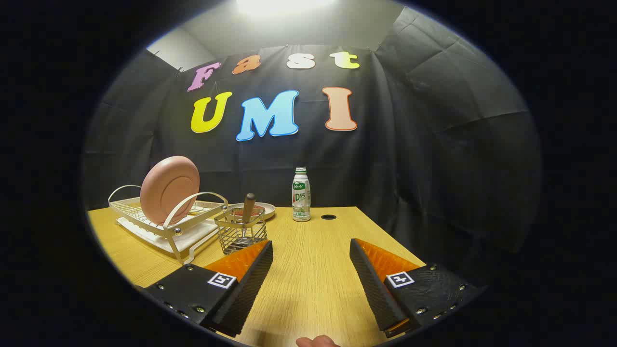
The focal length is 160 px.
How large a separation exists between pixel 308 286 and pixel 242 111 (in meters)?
0.918

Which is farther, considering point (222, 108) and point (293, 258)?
point (222, 108)

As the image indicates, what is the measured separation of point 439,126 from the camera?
0.459 m

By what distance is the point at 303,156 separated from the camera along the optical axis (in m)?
0.726

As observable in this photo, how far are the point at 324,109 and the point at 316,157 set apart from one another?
11.44 inches

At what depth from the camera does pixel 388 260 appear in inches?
3.71

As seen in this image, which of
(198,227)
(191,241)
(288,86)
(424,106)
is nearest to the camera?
(191,241)

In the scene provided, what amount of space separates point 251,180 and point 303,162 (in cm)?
27.7

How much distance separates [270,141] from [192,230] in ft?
1.874

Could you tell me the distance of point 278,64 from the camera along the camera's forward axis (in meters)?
0.739

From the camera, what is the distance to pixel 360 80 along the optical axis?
732 mm

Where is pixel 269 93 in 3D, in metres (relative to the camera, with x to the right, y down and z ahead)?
(-0.246, -0.550, 0.734)

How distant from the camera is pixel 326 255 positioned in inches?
10.14

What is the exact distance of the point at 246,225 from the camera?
0.222 metres

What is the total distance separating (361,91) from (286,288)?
3.219ft

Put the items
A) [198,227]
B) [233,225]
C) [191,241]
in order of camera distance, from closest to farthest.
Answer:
[233,225] → [191,241] → [198,227]

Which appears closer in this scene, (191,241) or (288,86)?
(191,241)

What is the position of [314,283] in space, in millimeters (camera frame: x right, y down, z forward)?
(1, 168, 178)

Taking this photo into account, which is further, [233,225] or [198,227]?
[198,227]

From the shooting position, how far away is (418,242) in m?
0.537

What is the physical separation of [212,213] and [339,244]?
1.027 feet

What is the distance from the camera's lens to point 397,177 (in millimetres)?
754

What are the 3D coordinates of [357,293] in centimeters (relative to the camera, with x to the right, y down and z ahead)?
(5.7, 16.8, 14.5)
